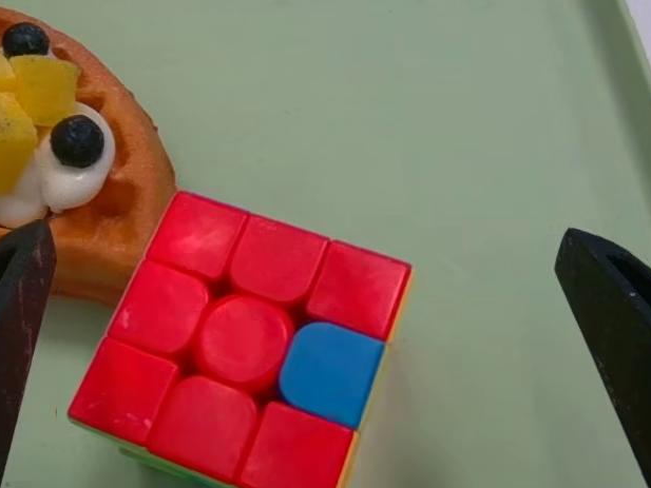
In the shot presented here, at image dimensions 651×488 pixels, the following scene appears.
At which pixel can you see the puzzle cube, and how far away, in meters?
[244,357], 0.137 meters

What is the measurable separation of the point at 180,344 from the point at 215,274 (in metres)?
0.017

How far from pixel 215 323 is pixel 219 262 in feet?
0.044

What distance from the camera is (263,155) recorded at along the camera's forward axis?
22.4 centimetres

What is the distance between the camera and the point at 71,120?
166 millimetres

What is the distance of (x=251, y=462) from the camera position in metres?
0.128

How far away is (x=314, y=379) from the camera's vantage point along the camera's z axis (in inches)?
5.30

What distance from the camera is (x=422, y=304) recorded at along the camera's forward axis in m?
0.202

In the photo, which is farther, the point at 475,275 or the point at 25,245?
the point at 475,275

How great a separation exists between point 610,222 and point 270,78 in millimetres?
119

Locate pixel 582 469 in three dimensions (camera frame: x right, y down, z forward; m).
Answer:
(0.067, 0.059, 0.182)

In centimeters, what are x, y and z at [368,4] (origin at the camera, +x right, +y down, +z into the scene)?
(1.5, -8.6, 25.1)

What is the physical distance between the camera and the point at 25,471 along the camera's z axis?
7.12 inches

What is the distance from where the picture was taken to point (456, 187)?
0.219 m

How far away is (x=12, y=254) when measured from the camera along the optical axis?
10.5cm

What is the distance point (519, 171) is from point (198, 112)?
0.107 metres

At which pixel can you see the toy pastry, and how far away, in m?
[27,157], 0.164 m

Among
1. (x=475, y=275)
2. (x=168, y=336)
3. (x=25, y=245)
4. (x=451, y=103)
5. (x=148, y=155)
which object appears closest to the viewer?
(x=25, y=245)

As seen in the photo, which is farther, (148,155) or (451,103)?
(451,103)
